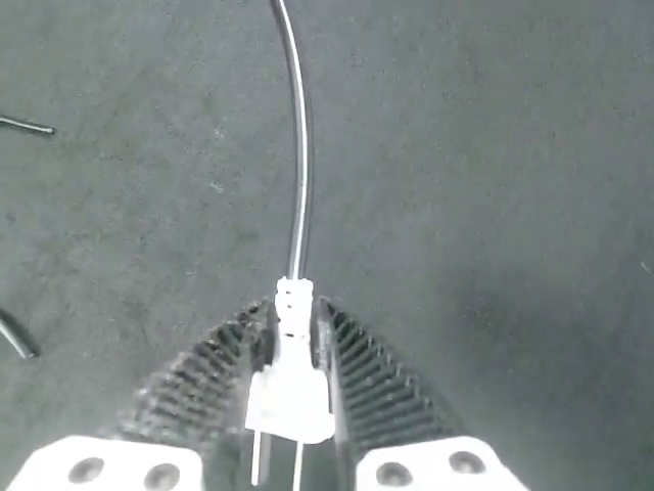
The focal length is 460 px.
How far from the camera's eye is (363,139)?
0.248 metres

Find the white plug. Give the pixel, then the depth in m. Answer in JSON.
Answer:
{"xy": [290, 393], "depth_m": 0.116}

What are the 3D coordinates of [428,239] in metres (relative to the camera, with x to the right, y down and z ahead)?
(0.056, 0.000, 0.241)

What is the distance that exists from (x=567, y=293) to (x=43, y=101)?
29.9cm

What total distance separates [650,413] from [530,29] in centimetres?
20.5

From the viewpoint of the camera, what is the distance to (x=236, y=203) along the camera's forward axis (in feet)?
0.812

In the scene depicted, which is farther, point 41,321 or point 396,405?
point 41,321

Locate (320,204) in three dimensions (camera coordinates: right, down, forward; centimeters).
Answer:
(0.0, -1.9, 24.5)

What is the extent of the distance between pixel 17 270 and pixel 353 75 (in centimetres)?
20.9

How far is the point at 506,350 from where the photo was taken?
9.19 inches

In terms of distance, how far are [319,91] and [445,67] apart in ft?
0.224

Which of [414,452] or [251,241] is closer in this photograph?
[414,452]

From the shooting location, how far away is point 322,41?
0.254 metres

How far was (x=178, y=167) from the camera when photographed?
0.251 meters

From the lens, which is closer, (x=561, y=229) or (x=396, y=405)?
(x=396, y=405)

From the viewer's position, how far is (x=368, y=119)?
0.249 meters

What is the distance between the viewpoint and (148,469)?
0.223ft

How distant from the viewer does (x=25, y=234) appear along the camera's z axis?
0.252 metres
